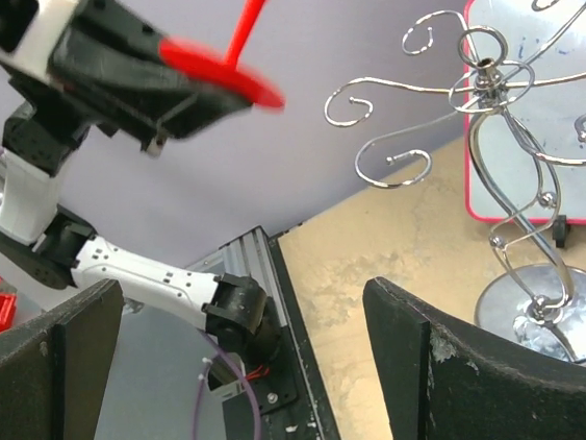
Operator: please estimate depth for the point at <5, 239>
Answer in a sentence.
Robot: It's 53.3 cm away.
Operator: please estimate depth for the point at <335, 339>
Answer in a sentence.
Robot: It's 64.6 cm away.
Operator: please estimate depth for the point at <190, 190>
Answer in a sentence.
Robot: It's 82.9 cm away.
Operator: please estimate depth for the point at <234, 87>
Answer in a sentence.
Robot: It's 27.0 cm away.
